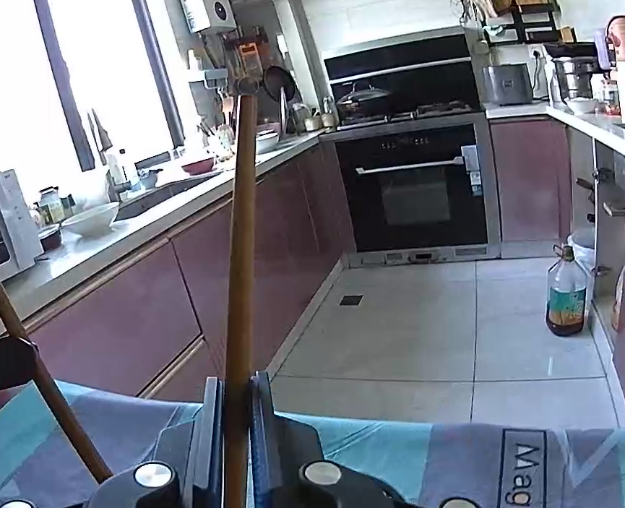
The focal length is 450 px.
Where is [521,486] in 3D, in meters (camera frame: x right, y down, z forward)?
(0.162, 0.164, 0.269)

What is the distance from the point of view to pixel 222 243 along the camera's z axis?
1.419 metres

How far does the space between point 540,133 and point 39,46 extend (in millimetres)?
2332

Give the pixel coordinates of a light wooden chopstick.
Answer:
[243,251]

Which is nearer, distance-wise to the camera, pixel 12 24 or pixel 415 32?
pixel 12 24

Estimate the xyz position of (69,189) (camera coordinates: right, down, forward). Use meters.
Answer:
(-0.895, -0.254, 1.464)

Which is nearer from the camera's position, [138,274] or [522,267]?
[138,274]

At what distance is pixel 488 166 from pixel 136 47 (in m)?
1.959

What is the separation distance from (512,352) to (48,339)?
5.007 feet

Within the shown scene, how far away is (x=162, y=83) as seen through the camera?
2261 mm

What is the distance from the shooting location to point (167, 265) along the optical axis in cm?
113.4

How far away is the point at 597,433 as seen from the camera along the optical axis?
0.941 ft

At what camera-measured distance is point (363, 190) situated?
7.887ft

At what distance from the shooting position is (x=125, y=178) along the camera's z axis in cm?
161.7

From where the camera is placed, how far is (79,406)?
18.14 inches

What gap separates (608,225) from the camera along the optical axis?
1376 millimetres

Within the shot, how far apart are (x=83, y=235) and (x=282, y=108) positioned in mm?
1759

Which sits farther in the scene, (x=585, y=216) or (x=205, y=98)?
(x=205, y=98)
